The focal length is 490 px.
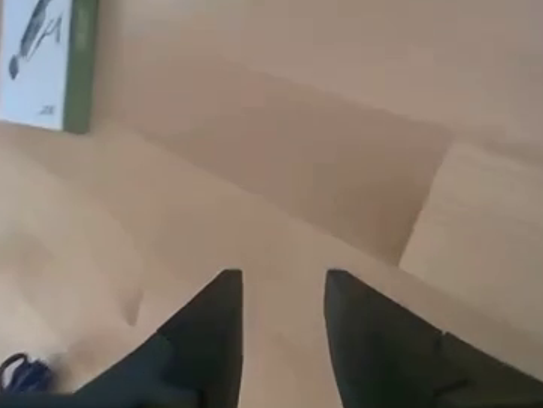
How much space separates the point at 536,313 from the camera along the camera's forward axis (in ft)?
0.47

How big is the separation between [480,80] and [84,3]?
208 mm

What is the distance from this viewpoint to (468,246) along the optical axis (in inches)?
6.01

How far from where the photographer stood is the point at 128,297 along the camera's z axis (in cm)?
25.4

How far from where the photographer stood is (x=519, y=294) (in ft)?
0.47

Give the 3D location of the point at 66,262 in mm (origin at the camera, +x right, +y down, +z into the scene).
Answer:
(-125, 36, 289)

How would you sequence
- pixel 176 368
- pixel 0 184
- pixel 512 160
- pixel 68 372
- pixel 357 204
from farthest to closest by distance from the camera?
1. pixel 0 184
2. pixel 68 372
3. pixel 357 204
4. pixel 512 160
5. pixel 176 368

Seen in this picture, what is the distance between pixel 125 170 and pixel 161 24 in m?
0.07

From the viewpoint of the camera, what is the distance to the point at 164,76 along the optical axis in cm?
23.6

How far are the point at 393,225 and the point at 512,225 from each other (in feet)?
0.12

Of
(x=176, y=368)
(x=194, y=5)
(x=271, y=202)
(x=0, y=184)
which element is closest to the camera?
(x=176, y=368)

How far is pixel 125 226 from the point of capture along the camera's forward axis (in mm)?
254

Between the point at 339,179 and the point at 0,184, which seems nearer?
the point at 339,179

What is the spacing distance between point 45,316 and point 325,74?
0.24 meters

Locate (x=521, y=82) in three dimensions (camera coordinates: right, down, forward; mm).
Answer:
(71, -35, 145)

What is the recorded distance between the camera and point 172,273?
23.3 cm

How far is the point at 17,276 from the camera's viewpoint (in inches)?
12.95

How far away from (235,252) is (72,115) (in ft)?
0.43

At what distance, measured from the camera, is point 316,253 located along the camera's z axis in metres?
0.18

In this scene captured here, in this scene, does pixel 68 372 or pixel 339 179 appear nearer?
pixel 339 179

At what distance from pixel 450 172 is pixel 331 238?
4.7 cm

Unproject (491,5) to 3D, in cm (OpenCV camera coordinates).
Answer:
(6.4, -5.8, 14.9)

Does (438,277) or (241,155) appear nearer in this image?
(438,277)
